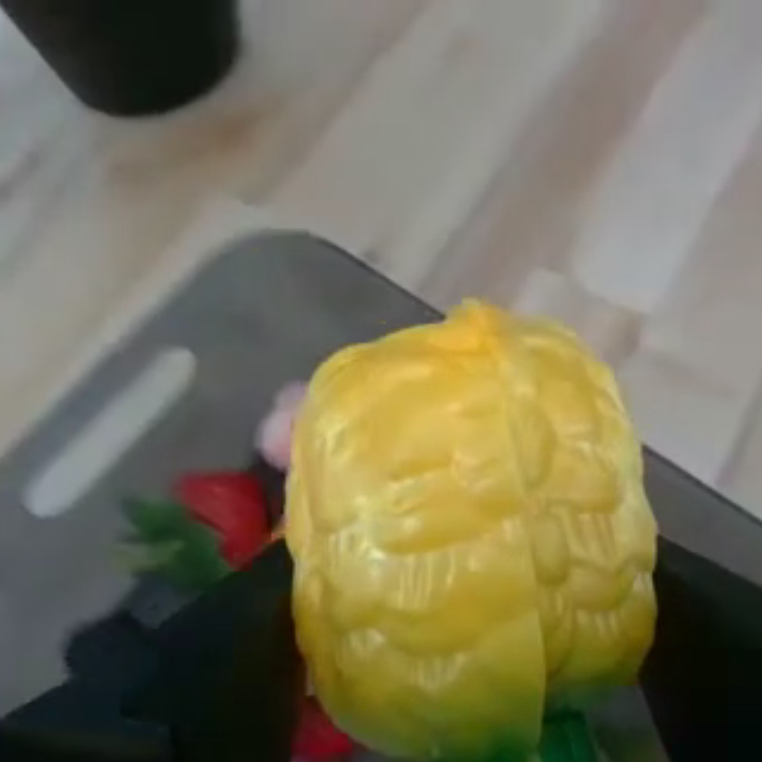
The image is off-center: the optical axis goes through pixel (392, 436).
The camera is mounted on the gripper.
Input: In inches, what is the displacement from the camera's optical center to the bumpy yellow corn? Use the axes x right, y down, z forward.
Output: (0.3, 0.3, 3.3)
